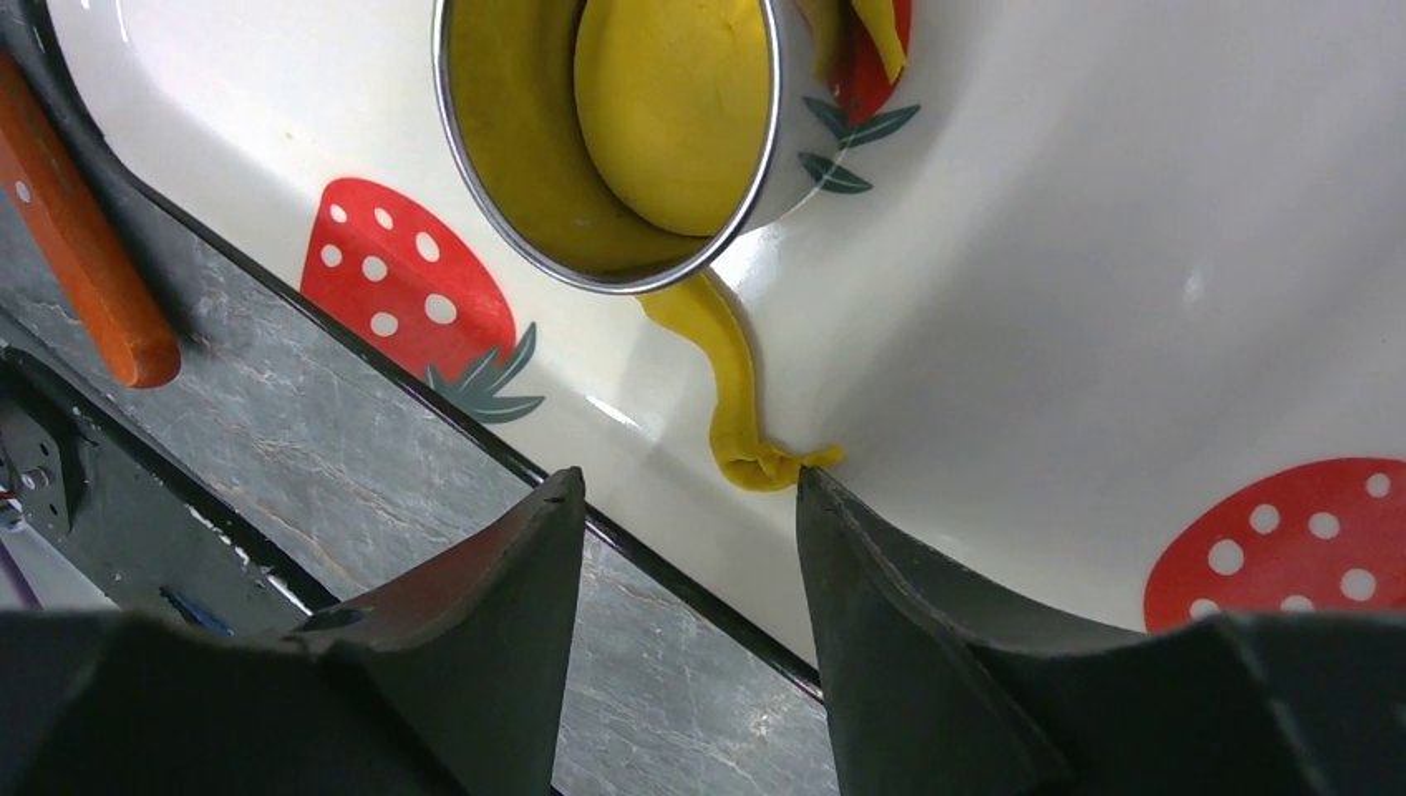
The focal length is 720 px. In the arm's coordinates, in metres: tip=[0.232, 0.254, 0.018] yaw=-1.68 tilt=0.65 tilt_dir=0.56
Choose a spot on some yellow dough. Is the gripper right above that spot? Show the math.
Yellow dough: at (685, 307)
Going straight down, the gripper lands at: (716, 460)
Error right in the picture: about -0.007 m
Error up in the picture: about 0.034 m
Picture right, in the arm's axes = (cos(yaw), sin(yaw)) = (cos(-1.68), sin(-1.68)) = (-0.109, -0.994)
Picture up, in the arm's axes = (-sin(yaw), cos(yaw)) = (0.994, -0.109)
Move = error right * picture right + error up * picture up = -0.007 * (-0.109, -0.994) + 0.034 * (0.994, -0.109) = (0.035, 0.003) m
New position = tip + move = (0.232, 0.254) + (0.035, 0.003) = (0.267, 0.257) m
Length of the move = sqrt(0.035^2 + 0.003^2) = 0.035 m
Lined up (within 0.02 m)? 0.035 >= 0.02, so no
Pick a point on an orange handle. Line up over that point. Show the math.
Orange handle: at (130, 330)
Going straight down, the gripper lands at: (716, 460)
Error right in the picture: about -0.201 m
Error up in the picture: about 0.008 m
Picture right, in the arm's axes = (cos(yaw), sin(yaw)) = (cos(-1.68), sin(-1.68)) = (-0.109, -0.994)
Picture up, in the arm's axes = (-sin(yaw), cos(yaw)) = (0.994, -0.109)
Move = error right * picture right + error up * picture up = -0.201 * (-0.109, -0.994) + 0.008 * (0.994, -0.109) = (0.030, 0.199) m
New position = tip + move = (0.232, 0.254) + (0.030, 0.199) = (0.262, 0.453) m
Length of the move = sqrt(0.030^2 + 0.199^2) = 0.201 m
Lined up before the move (within 0.02 m)? 0.201 >= 0.02, so no
